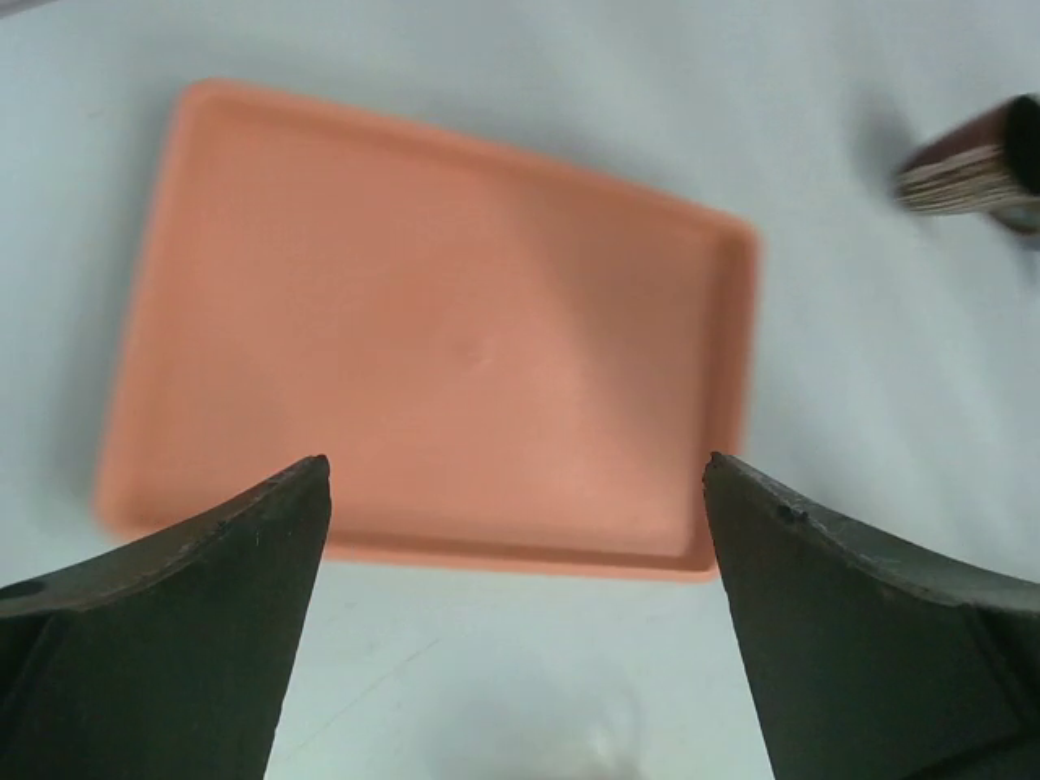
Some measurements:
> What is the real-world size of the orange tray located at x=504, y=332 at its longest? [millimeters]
Approximately 338 millimeters
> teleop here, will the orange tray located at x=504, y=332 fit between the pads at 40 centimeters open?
Yes
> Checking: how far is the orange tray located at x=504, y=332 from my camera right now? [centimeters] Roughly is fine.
Approximately 37 centimeters
